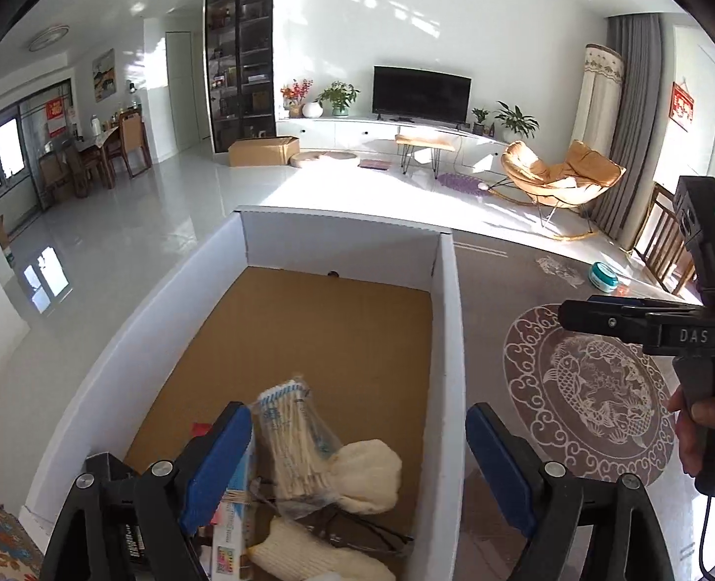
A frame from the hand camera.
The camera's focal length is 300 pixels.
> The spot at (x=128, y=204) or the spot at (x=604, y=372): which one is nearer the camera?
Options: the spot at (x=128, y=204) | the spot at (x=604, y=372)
the spot at (x=604, y=372)
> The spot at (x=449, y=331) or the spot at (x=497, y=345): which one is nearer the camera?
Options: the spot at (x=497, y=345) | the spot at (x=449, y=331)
the spot at (x=449, y=331)
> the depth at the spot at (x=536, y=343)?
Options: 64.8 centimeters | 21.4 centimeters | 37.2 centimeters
37.2 centimeters
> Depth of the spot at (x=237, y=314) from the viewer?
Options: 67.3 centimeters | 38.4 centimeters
38.4 centimeters
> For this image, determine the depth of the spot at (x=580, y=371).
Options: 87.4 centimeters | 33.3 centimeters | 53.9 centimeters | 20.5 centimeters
33.3 centimeters
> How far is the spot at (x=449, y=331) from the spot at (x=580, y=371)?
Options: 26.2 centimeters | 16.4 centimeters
26.2 centimeters
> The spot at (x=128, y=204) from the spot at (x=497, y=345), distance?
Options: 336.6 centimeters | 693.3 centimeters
336.6 centimeters
